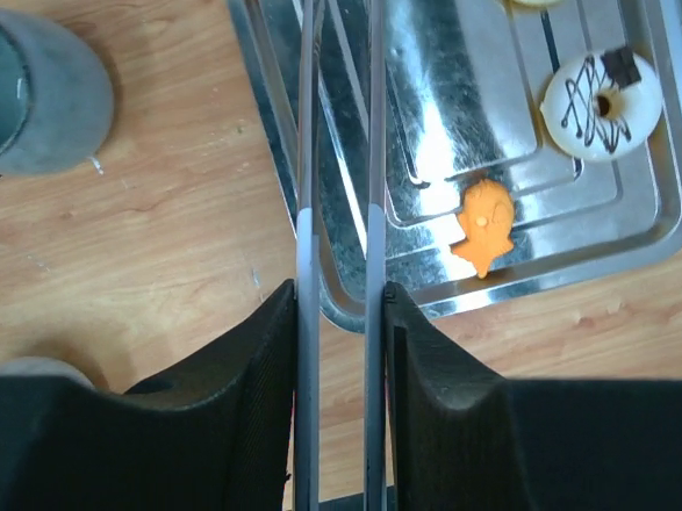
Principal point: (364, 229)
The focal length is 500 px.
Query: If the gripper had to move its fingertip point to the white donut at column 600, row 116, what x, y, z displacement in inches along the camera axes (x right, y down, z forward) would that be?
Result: 6.2, -3.6, 6.7
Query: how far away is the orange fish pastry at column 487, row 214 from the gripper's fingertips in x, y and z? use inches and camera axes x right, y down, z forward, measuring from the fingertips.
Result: 3.3, -1.1, 6.7
